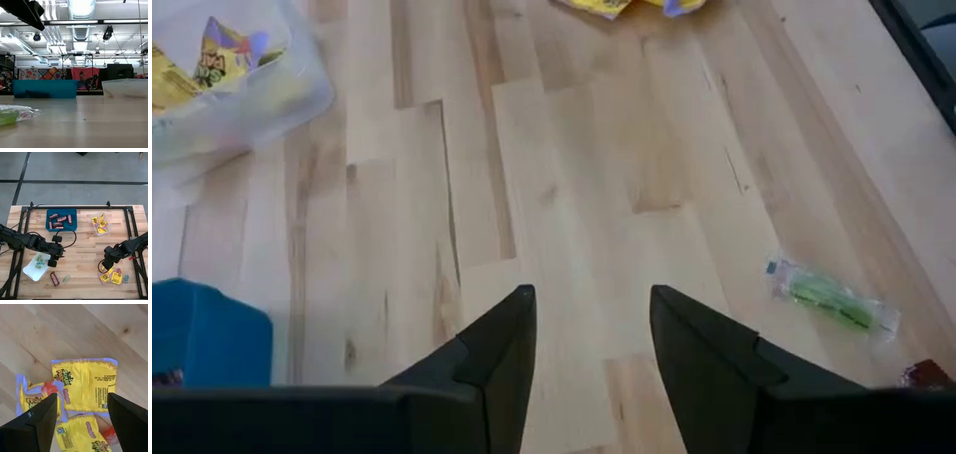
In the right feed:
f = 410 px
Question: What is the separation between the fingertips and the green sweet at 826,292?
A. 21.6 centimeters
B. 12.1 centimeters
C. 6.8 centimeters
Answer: A. 21.6 centimeters

